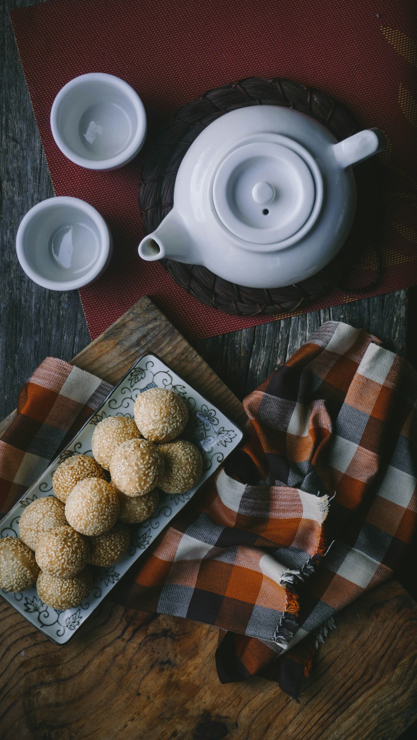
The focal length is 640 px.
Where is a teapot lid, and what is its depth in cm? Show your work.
Pixel: (268, 190)
Opposite edges: (252, 248), (280, 135)
Size in the image = sqrt((280 - 252)**2 + (248 - 135)**2) = 116 px
True size ~ 7.7 cm
Distance = focal length * true size / size in the image = 640 * 7.7 / 116 = 42.5 cm
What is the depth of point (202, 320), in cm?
54.1
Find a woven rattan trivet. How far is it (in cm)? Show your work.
Pixel: (172, 160)
Opposite edges: (204, 95), (310, 302)
Size in the image = sqrt((310 - 204)**2 + (302 - 95)**2) = 233 px
True size ~ 18.7 cm
Distance = focal length * true size / size in the image = 640 * 18.7 / 233 = 51.4 cm
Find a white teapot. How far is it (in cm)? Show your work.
Pixel: (263, 198)
Opposite edges: (143, 258), (380, 136)
Size in the image = sqrt((380 - 143)**2 + (258 - 136)**2) = 267 px
True size ~ 18.0 cm
Distance = focal length * true size / size in the image = 640 * 18.0 / 267 = 43.1 cm
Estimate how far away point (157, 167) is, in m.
0.518
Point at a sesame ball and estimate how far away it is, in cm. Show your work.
Pixel: (136, 467)
Opposite edges: (126, 494), (146, 439)
Size in the image = sqrt((146 - 126)**2 + (494 - 439)**2) = 59 px
True size ~ 4.2 cm
Distance = focal length * true size / size in the image = 640 * 4.2 / 59 = 45.6 cm
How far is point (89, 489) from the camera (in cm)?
45.9
